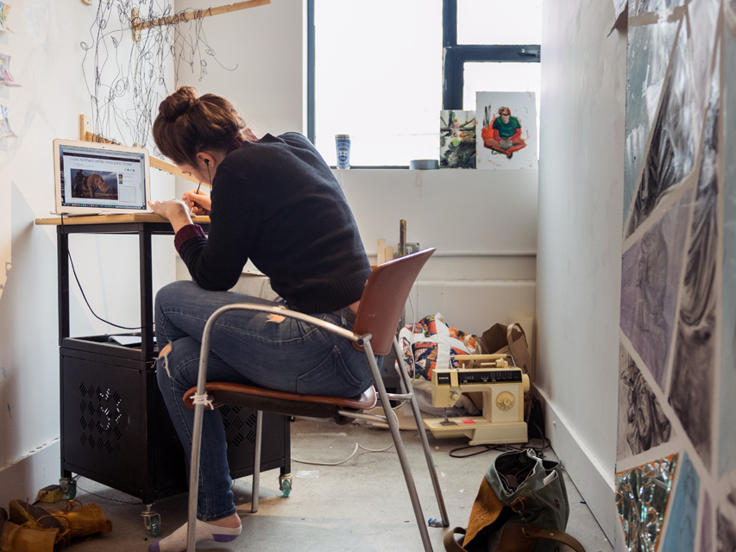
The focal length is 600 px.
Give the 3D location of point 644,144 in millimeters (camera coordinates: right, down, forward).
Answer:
(512, -244, 1105)

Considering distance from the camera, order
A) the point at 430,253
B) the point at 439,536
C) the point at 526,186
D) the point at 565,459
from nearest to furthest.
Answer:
the point at 430,253 → the point at 439,536 → the point at 565,459 → the point at 526,186

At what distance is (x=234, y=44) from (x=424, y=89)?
100 centimetres

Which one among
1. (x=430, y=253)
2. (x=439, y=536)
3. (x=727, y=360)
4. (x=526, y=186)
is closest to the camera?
(x=727, y=360)

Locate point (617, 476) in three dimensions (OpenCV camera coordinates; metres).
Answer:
(0.52, 0.42, 1.25)

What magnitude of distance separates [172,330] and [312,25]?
7.61 feet

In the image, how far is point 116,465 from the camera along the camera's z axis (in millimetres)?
1639

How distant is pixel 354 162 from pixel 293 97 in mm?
484

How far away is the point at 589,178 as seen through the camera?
1.78 meters

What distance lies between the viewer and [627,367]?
1.20 m

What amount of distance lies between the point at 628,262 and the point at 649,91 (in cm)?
32

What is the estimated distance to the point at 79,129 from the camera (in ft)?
6.65

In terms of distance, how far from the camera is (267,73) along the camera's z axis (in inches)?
118

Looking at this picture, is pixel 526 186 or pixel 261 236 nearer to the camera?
pixel 261 236

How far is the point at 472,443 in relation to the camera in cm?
229

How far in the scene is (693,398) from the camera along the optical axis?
86 cm

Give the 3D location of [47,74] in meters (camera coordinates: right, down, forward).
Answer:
(-0.96, -0.61, 1.84)

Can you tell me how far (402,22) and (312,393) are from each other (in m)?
2.54

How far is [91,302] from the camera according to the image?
6.87 ft

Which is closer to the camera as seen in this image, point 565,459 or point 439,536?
point 439,536

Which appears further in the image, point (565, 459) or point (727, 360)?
point (565, 459)

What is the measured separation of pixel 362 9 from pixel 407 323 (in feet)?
5.56

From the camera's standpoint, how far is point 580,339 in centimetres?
189
